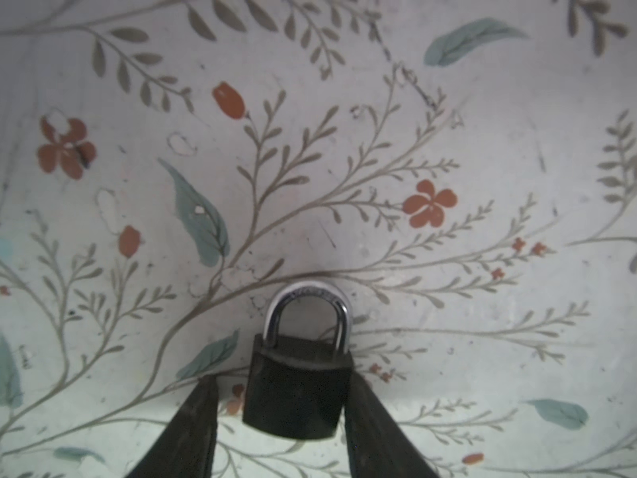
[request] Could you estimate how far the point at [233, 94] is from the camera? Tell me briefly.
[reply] 7 cm, roughly.
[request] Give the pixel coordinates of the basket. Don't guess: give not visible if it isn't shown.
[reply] not visible
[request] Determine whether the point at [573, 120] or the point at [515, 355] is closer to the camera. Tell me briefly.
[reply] It's the point at [573, 120].
